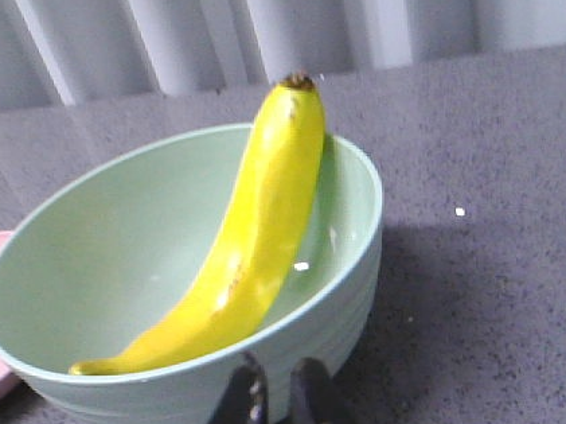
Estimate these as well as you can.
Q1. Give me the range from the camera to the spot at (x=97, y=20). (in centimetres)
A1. 71.6 centimetres.

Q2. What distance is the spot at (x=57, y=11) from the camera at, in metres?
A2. 0.719 metres.

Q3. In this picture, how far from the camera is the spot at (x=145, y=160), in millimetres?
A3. 399 millimetres.

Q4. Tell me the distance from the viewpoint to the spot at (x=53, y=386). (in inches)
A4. 9.8 inches.

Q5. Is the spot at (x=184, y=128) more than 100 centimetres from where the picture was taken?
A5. Nope.

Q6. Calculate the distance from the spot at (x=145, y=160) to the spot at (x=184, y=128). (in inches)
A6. 10.4 inches.

